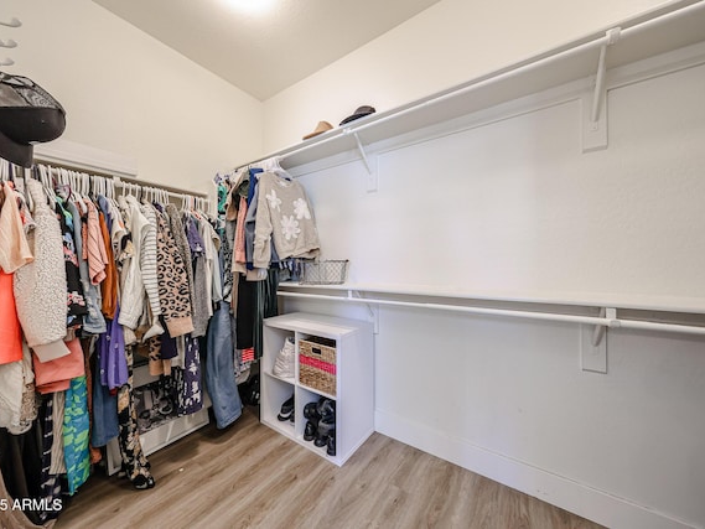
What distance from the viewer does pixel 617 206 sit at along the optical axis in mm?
997

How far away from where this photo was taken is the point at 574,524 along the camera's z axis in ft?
3.42

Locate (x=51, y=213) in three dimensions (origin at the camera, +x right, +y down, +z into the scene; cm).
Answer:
(-123, -21, 117)

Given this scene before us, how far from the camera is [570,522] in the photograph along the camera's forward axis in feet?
3.45

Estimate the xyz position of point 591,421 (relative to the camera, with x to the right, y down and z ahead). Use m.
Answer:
(1.04, 0.68, 1.06)

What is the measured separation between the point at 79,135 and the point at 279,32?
4.24ft

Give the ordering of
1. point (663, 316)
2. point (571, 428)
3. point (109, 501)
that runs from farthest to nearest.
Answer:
point (109, 501), point (571, 428), point (663, 316)

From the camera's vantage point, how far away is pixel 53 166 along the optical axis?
58.1 inches

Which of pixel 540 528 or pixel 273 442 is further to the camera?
pixel 273 442

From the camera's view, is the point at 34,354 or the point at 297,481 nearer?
the point at 34,354

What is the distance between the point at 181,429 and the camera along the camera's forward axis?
1734mm

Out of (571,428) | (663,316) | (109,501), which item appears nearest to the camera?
(663,316)

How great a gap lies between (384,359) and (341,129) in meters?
1.44

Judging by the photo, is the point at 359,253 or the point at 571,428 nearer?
the point at 571,428

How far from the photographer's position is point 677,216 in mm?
900

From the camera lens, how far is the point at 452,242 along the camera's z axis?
1.41m

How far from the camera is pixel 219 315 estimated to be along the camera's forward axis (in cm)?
177

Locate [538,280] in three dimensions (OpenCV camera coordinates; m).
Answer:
(0.88, 0.08, 1.16)

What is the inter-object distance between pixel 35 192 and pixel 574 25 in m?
2.41

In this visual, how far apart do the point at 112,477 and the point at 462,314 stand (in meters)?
2.05

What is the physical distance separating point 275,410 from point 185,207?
1.54 meters

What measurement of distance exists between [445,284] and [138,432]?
71.2 inches

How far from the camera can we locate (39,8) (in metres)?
1.43
